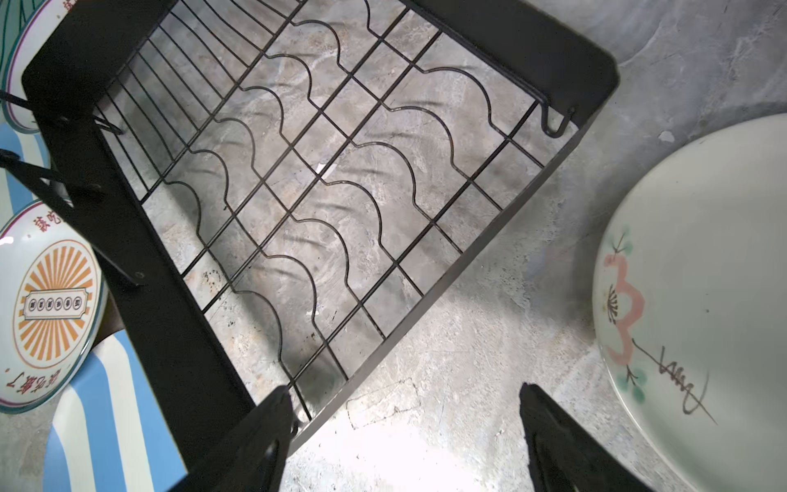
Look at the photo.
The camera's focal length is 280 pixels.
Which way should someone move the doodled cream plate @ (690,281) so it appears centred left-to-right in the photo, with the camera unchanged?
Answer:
left
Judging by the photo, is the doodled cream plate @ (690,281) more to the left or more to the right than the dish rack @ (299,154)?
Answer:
right
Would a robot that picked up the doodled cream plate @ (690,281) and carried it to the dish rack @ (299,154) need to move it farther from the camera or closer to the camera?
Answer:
farther
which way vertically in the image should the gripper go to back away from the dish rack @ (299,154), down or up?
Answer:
down
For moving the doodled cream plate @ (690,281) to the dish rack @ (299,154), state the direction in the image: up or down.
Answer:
up
